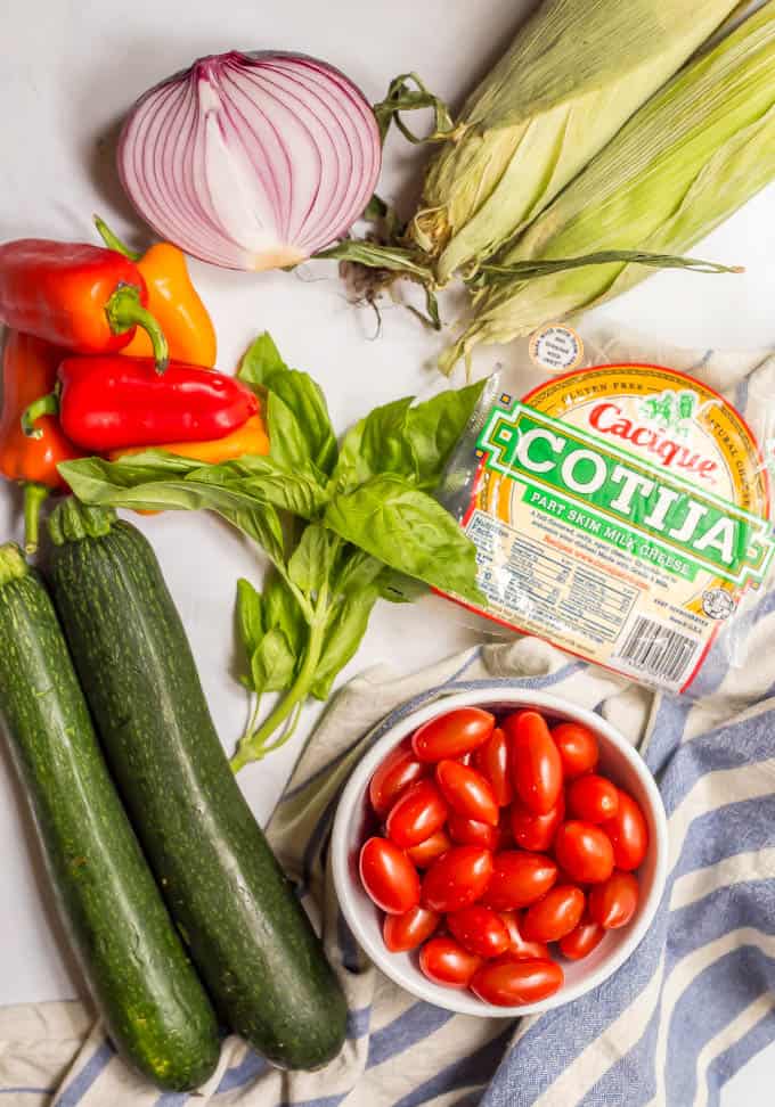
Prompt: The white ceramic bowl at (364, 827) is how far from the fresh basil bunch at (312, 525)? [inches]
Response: 4.1 in or so.

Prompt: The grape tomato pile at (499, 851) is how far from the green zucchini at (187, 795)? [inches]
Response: 4.2 in or so.

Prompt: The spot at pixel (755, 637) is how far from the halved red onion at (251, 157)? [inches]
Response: 9.4 in or so.

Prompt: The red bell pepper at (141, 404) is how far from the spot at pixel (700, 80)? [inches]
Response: 8.5 in or so.

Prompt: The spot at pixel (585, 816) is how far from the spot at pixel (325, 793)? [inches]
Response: 3.6 in or so.

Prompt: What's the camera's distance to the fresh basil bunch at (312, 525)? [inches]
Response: 22.1 in, roughly.

